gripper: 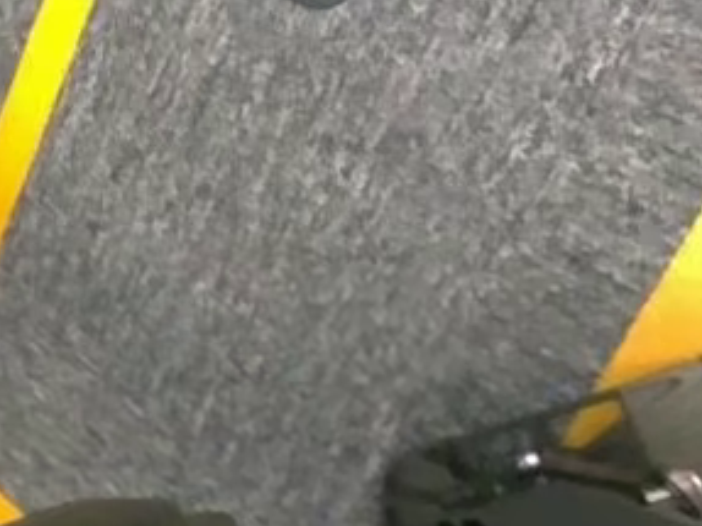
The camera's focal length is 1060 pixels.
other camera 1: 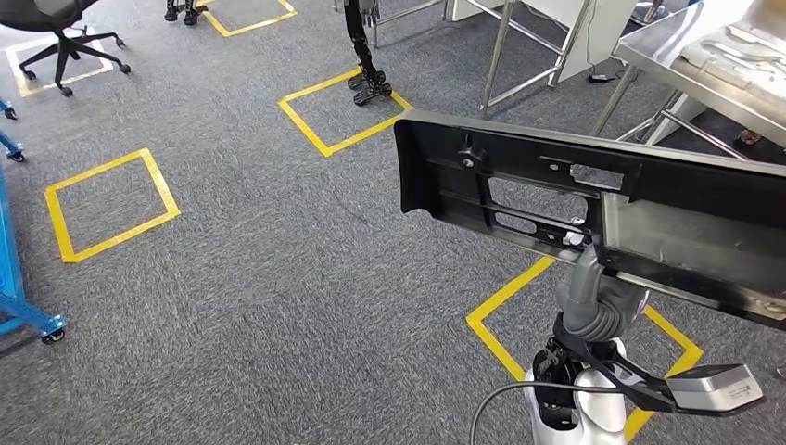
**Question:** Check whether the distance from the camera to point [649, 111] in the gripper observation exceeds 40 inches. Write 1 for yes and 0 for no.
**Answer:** 0

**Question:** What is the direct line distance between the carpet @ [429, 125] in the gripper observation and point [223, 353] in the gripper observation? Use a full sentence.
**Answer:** Between the carpet @ [429, 125] in the gripper observation and point [223, 353] in the gripper observation, the distance is 8.4 inches.

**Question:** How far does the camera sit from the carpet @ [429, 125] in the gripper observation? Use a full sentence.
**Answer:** From the lens, the carpet @ [429, 125] in the gripper observation is about 27.3 inches away.

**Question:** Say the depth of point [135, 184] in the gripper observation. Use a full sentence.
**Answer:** The range from the camera to point [135, 184] in the gripper observation is 30.7 inches.

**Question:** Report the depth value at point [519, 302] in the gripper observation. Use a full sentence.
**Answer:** Along the camera's viewing axis, point [519, 302] in the gripper observation is 26.8 inches out.

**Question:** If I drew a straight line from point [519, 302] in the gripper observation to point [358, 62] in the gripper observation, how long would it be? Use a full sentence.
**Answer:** The Euclidean distance from point [519, 302] in the gripper observation to point [358, 62] in the gripper observation measures 7.3 inches.

